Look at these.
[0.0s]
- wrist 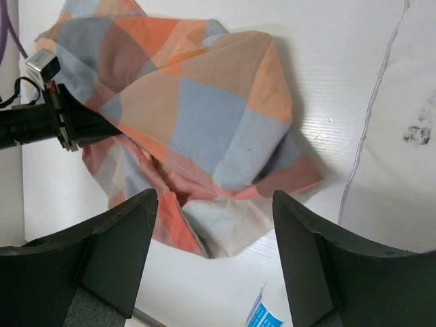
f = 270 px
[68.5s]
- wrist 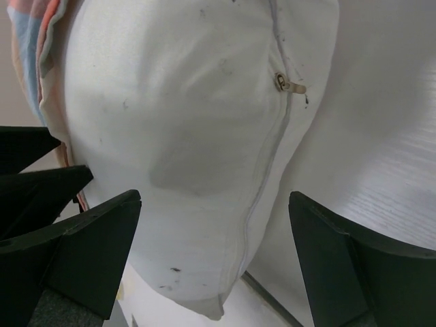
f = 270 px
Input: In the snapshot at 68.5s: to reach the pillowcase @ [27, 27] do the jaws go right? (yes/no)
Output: No
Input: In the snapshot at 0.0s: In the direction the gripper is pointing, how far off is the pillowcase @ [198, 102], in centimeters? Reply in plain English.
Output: The forward offset of the pillowcase @ [198, 102] from the gripper's fingertips along the gripper's axis is 20 cm.
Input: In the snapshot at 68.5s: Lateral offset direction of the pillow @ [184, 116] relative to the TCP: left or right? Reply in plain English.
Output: Horizontally, the pillow @ [184, 116] is offset from the gripper to the left.
